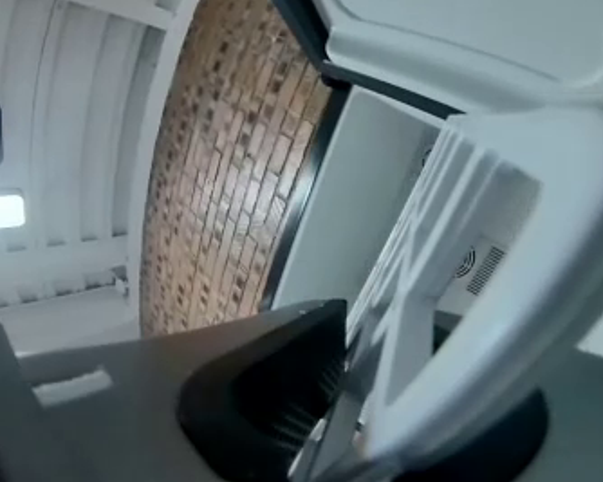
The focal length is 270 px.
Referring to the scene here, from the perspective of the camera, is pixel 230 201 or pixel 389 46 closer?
pixel 389 46

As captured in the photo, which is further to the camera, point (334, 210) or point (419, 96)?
point (334, 210)

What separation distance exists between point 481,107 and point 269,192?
76.5 cm

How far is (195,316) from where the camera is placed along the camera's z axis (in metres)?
1.340

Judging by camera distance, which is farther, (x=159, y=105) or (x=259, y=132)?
(x=159, y=105)

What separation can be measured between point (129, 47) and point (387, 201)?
1744 mm

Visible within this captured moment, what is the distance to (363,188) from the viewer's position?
343 mm

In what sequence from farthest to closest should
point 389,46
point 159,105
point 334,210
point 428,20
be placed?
point 159,105 > point 334,210 > point 389,46 > point 428,20

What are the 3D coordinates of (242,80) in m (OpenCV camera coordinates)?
(-0.222, -0.529, 0.835)

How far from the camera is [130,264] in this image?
186.9 centimetres

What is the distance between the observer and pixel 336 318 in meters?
0.103

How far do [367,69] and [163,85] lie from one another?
4.877 feet

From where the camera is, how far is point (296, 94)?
701 mm

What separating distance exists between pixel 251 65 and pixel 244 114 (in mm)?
167

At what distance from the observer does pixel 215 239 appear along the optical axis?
1.084 meters

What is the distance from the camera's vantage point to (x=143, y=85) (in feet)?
4.798

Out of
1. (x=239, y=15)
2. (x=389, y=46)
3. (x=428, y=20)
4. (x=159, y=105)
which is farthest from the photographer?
(x=159, y=105)

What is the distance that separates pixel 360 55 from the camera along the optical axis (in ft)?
0.446

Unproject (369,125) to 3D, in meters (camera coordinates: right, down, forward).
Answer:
(0.069, -0.121, 0.264)

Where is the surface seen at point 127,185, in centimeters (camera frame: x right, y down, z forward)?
(-122.1, -32.9, 180.4)

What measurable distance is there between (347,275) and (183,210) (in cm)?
97.0

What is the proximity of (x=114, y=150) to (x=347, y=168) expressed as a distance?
1874 millimetres

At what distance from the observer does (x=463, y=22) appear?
0.079m
